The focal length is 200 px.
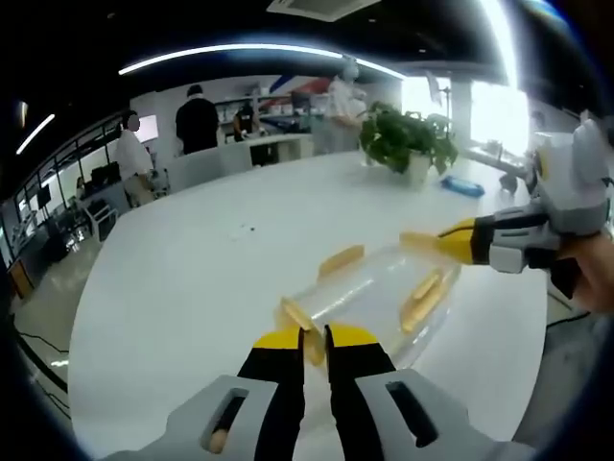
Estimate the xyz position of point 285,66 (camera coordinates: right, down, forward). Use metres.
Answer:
(-0.615, -3.693, 3.424)

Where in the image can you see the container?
(379, 293)

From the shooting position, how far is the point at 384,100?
436.3 centimetres

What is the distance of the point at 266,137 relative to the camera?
286.0 centimetres

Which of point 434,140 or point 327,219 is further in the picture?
point 434,140

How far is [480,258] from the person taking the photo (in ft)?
0.438

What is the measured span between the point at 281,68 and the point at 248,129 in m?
1.887

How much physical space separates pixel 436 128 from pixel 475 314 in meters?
0.650

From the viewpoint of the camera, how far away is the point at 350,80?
124.5 cm

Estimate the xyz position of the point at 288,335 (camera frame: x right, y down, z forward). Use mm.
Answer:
(-12, 52, 92)

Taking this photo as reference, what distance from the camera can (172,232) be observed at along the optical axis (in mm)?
451

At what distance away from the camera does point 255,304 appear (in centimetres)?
25.8

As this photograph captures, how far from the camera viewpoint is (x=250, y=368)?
0.211 feet

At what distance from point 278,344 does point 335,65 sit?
17.885 ft

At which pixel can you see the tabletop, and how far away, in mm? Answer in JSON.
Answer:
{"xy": [192, 279], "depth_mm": 302}

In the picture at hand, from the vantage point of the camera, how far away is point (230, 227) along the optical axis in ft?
1.487

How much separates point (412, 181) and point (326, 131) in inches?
52.26

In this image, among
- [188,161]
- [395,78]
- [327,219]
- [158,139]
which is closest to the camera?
[327,219]

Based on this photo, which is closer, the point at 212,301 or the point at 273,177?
the point at 212,301
